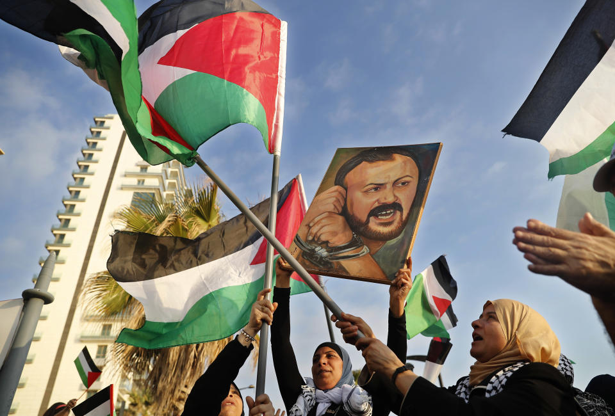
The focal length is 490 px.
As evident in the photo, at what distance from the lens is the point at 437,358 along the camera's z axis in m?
7.95

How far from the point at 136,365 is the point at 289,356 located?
6901 millimetres

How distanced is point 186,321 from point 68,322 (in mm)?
51538

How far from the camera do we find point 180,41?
4.55m

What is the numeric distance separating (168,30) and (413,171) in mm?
2600

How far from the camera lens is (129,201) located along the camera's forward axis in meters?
56.6

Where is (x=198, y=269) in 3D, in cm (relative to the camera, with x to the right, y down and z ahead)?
(-110, 62, 501)

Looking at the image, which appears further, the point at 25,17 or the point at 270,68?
the point at 270,68

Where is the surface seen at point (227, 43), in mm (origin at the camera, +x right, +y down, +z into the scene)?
(-744, -1526, 4578)

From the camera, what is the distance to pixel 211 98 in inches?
173

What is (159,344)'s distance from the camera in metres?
4.67

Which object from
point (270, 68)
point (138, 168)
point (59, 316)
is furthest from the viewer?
point (138, 168)

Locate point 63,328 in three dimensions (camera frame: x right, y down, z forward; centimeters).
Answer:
(-2438, 1198, 4938)

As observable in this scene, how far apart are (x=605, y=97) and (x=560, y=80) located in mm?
359

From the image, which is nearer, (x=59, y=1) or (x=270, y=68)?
(x=59, y=1)

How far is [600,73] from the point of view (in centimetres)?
322

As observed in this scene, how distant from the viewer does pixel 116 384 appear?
39688 millimetres

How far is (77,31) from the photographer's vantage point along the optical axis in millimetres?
3365

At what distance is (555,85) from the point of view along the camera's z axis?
3510mm

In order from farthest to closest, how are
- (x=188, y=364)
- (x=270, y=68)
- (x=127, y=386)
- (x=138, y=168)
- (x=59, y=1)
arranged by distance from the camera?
(x=138, y=168)
(x=127, y=386)
(x=188, y=364)
(x=270, y=68)
(x=59, y=1)

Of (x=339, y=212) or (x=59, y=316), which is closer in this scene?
(x=339, y=212)

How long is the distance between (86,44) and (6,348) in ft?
7.81

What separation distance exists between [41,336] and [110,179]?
1936 centimetres
